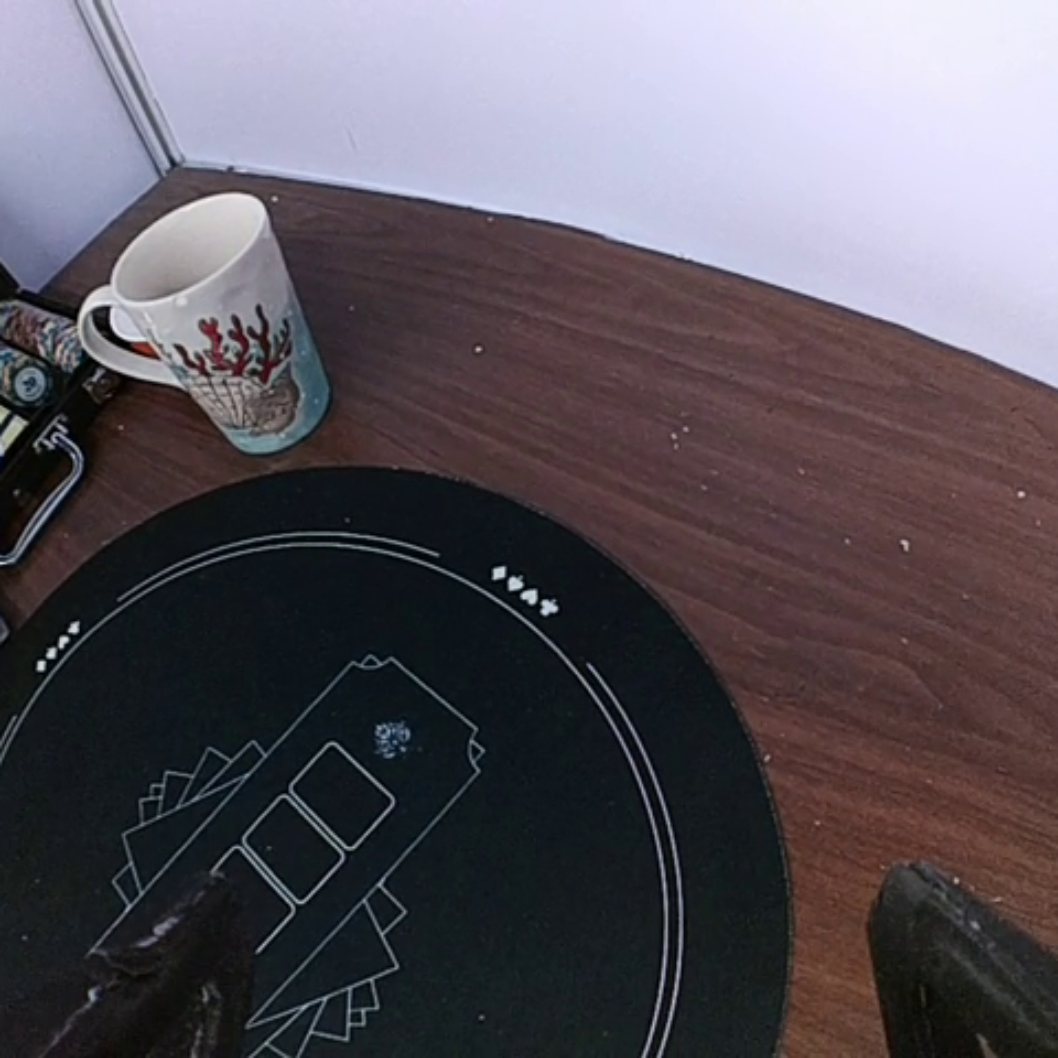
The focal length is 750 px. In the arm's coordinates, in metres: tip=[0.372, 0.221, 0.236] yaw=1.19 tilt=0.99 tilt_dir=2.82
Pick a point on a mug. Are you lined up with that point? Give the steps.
Mug: at (203, 285)
Where the gripper would land if it went straight down: (618, 946)
Error right in the picture ≈ -0.176 m
Error up in the picture ≈ 0.272 m
Picture right, in the arm's axes = (cos(yaw), sin(yaw)) = (cos(1.19), sin(1.19)) = (0.372, 0.928)
Picture up, in the arm's axes = (-sin(yaw), cos(yaw)) = (-0.928, 0.372)
Move = error right × picture right + error up × picture up = -0.176 × (0.372, 0.928) + 0.272 × (-0.928, 0.372) = (-0.318, -0.062) m
New position = tip + move = (0.372, 0.221) + (-0.318, -0.062) = (0.054, 0.159) m
Distance to move = √((-0.318)² + (-0.062)²) = 0.324 m
Lined up (within 0.02 m)? 0.324 ≥ 0.02, so no
